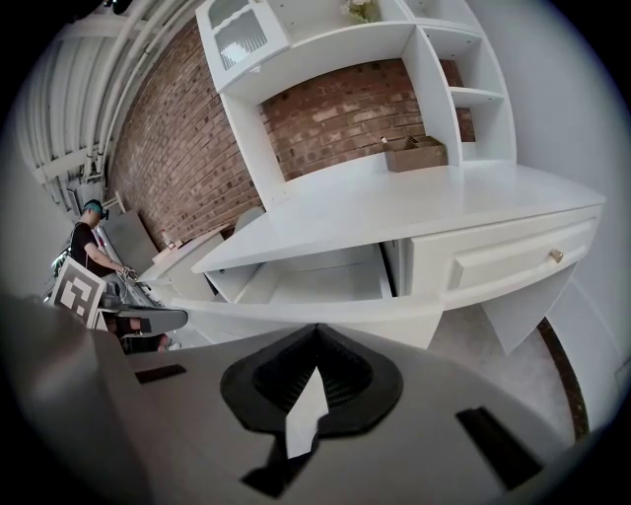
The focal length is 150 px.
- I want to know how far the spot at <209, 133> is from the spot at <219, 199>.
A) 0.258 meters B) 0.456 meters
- B)
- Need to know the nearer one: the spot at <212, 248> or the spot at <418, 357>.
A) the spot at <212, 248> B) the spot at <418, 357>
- B)
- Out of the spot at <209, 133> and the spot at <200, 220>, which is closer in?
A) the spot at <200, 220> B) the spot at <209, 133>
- B)
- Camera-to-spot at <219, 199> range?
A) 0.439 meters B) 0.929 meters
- B)
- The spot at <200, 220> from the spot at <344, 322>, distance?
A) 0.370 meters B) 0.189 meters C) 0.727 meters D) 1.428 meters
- D)
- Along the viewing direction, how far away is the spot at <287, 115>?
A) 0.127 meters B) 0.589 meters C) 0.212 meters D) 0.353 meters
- B)
